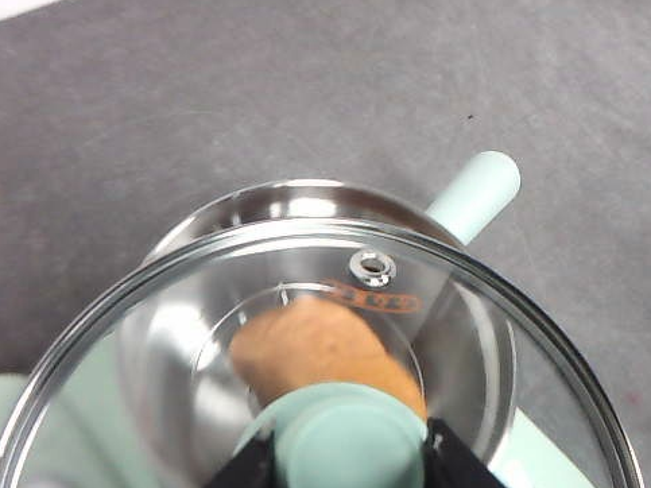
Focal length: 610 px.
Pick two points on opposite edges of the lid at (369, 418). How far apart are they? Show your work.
Real size ≈ 15.1 cm
Opposite edges: (11, 418), (615, 418)
Apparent size = 615 − 11 = 604 px
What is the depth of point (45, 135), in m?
0.439
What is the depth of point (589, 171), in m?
0.509
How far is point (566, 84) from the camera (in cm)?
55.8
